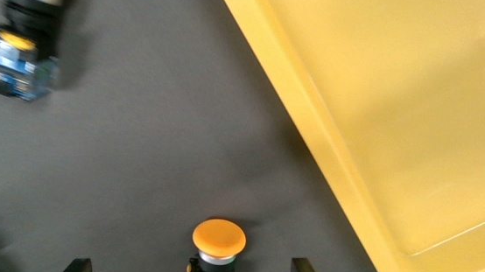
**With the yellow tray seen at (363, 31) as the fixed target, is the yellow button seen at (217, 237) moved down or up in the image?**
Up

**Given a 6 cm finger opening, is the yellow button too wide?**
No

**When the yellow button is moved to the yellow tray seen at (363, 31), does it go right or left in the photo?**
Right

